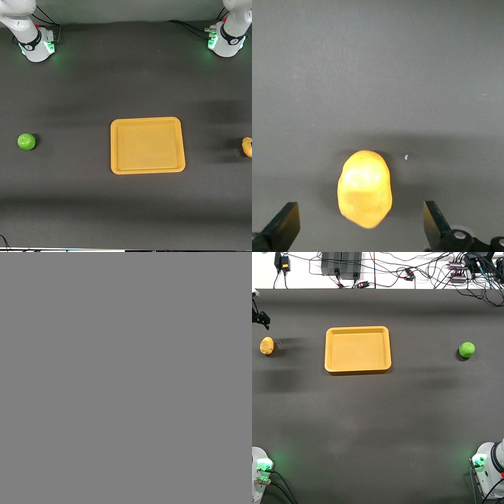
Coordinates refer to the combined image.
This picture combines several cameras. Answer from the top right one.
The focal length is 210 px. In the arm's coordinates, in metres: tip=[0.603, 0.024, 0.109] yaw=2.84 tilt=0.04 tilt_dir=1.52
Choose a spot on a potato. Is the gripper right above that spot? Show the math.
Potato: at (364, 187)
Going straight down, the gripper lands at: (365, 184)
Gap right in the picture: about -0.001 m
Gap up in the picture: about -0.003 m
Picture right, in the arm's axes = (cos(yaw), sin(yaw)) = (cos(2.84), sin(2.84)) = (-0.955, 0.297)
Picture up, in the arm's axes = (-sin(yaw), cos(yaw)) = (-0.297, -0.955)
Move = gap right * picture right + gap up * picture up = -0.001 * (-0.955, 0.297) + (-0.003) * (-0.297, -0.955) = (0.002, 0.003) m
Target = tip + move = (0.603, 0.024) + (0.002, 0.003) = (0.605, 0.027) m
Length of the move = sqrt(0.002^2 + 0.003^2) = 0.004 m
Lined up (within 0.02 m)? 0.004 < 0.02, so yes
